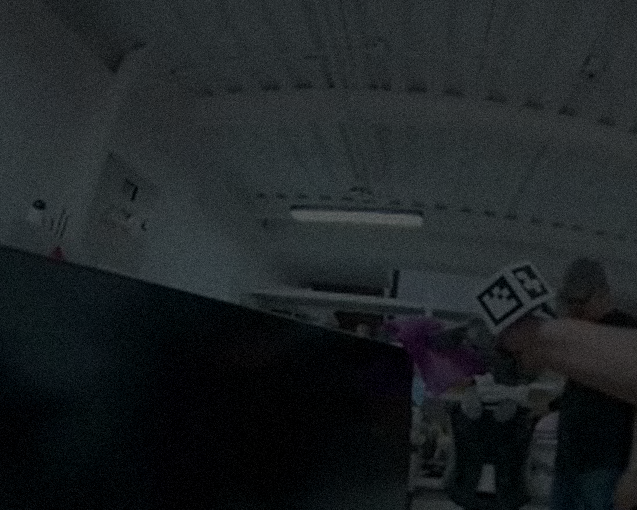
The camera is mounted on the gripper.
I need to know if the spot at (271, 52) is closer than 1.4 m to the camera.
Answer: No
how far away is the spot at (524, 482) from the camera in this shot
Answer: Around 1.29 m
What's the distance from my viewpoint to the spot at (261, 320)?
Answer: Around 0.30 m
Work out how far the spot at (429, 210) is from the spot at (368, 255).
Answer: Around 0.79 m
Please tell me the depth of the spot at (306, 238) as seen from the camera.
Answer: Around 4.05 m
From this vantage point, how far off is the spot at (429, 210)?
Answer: Around 3.44 m
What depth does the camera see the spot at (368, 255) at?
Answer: Around 3.79 m
